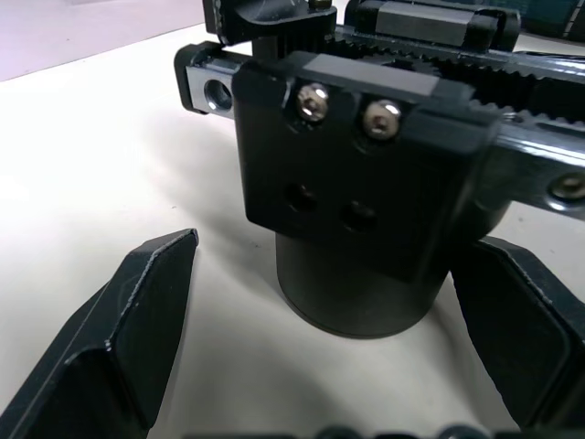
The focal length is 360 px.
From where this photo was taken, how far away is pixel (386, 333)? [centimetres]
9.0 centimetres
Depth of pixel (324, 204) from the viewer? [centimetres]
6.2 centimetres
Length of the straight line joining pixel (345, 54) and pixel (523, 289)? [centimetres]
5.6 centimetres
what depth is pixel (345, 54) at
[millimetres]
73 millimetres
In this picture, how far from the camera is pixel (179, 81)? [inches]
2.9 inches
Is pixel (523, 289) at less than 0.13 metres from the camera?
yes
